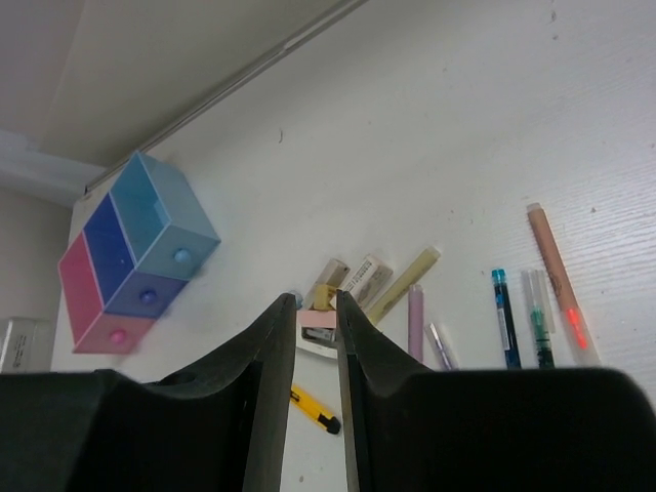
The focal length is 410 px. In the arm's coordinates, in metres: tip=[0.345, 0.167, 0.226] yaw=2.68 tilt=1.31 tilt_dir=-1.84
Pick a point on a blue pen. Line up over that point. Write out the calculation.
Blue pen: pixel (508, 338)
Where the gripper would land: (479, 353)
Gap right in the image ≈ 0.024 m
Gap up in the image ≈ 0.008 m
Image right, in the arm's axes = (cos(yaw), sin(yaw)) = (cos(2.68), sin(2.68)) = (-0.895, 0.445)
Image up, in the arm's axes = (-sin(yaw), cos(yaw)) = (-0.445, -0.895)
Move = gap right * image right + gap up * image up = 0.024 * (-0.895, 0.445) + 0.008 * (-0.445, -0.895) = (-0.025, 0.004) m
Goal = tip + move = (0.345, 0.167) + (-0.025, 0.004) = (0.320, 0.171) m
Length of the move = sqrt((-0.025)^2 + 0.004^2) = 0.025 m
Lined up before moving (within 0.02 m)? 0.025 >= 0.02, so no
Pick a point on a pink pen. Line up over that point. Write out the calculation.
Pink pen: pixel (415, 294)
Where the gripper would land: (479, 353)
Gap right in the image ≈ -0.043 m
Gap up in the image ≈ 0.050 m
Image right, in the arm's axes = (cos(yaw), sin(yaw)) = (cos(2.68), sin(2.68)) = (-0.895, 0.445)
Image up, in the arm's axes = (-sin(yaw), cos(yaw)) = (-0.445, -0.895)
Move = gap right * image right + gap up * image up = -0.043 * (-0.895, 0.445) + 0.050 * (-0.445, -0.895) = (0.016, -0.064) m
Goal = tip + move = (0.345, 0.167) + (0.016, -0.064) = (0.361, 0.103) m
Length of the move = sqrt(0.016^2 + (-0.064)^2) = 0.066 m
Lined up before moving (within 0.02 m)? 0.066 >= 0.02, so no
